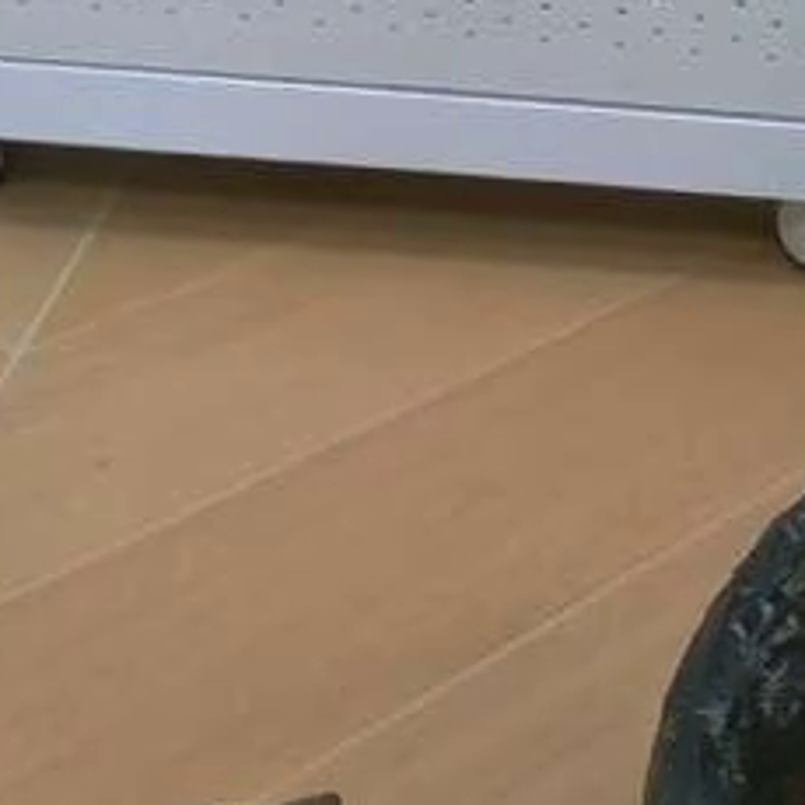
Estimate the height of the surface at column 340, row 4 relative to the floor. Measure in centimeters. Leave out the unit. 14.1
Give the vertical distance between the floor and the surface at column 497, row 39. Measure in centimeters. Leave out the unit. 13.0
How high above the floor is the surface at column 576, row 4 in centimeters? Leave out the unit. 15.0
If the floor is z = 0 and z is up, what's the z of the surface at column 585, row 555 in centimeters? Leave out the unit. 0.0
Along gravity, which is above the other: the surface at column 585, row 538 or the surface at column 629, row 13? surface at column 629, row 13
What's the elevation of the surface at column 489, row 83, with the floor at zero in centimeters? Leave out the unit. 10.8
